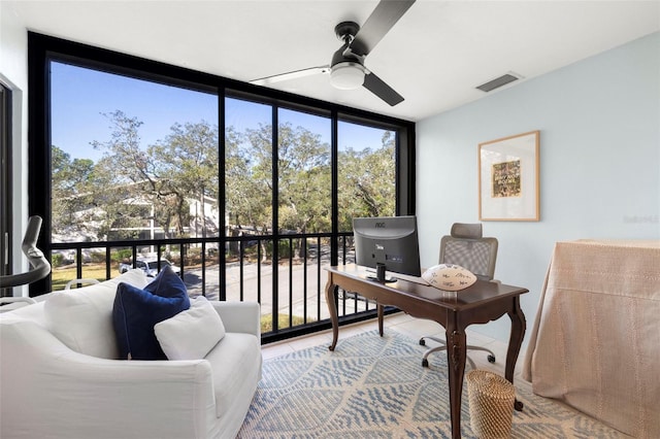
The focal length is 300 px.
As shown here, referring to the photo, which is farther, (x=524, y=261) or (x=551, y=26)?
(x=524, y=261)

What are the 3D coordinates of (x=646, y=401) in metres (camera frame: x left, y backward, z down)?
(-1.67, -1.59, 0.96)

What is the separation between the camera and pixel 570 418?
1752 mm

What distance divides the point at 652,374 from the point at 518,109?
2178mm

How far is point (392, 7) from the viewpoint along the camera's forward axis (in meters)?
1.32

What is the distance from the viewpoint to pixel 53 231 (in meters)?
2.11

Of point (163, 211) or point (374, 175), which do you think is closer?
point (163, 211)

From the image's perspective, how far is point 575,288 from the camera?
186cm

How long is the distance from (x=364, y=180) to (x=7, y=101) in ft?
9.70

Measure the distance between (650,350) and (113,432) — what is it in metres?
2.53

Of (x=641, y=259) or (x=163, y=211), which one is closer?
(x=641, y=259)

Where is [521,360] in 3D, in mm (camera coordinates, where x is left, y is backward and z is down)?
(-1583, -2492, 1165)

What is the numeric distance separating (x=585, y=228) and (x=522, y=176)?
0.65 meters

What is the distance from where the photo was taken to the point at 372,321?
137 inches

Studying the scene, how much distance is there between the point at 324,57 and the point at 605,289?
236 centimetres

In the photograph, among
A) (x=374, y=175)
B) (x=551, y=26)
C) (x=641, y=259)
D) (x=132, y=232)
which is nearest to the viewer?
(x=641, y=259)

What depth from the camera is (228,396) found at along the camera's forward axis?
1.35m

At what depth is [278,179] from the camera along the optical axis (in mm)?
2979

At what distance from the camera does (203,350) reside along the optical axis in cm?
150

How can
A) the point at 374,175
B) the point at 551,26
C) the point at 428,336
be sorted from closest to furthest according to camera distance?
the point at 551,26 → the point at 428,336 → the point at 374,175

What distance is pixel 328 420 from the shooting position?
1.76 meters

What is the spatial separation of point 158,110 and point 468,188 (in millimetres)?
3019

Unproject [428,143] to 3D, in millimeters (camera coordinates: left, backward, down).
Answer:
(-1194, -3652, -919)
